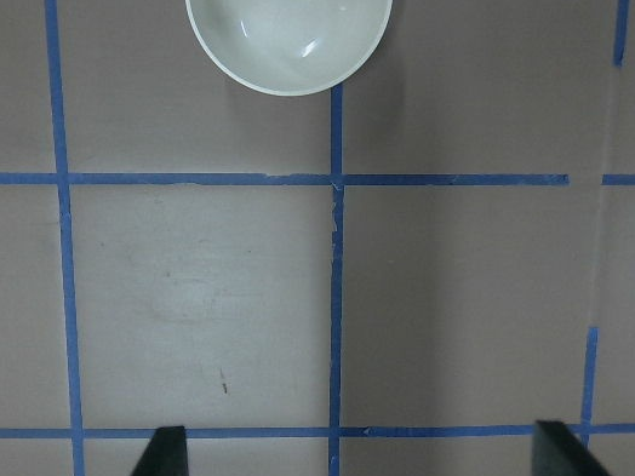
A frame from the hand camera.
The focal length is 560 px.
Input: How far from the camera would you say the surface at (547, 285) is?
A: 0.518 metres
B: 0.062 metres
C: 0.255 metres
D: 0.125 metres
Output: A
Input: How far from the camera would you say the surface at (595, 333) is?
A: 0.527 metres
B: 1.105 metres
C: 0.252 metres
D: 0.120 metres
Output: A
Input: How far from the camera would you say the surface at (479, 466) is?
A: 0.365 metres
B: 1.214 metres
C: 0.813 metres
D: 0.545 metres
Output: D
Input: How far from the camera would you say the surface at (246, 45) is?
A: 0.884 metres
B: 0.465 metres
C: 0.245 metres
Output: B
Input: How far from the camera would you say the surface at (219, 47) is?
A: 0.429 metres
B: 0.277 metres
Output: A
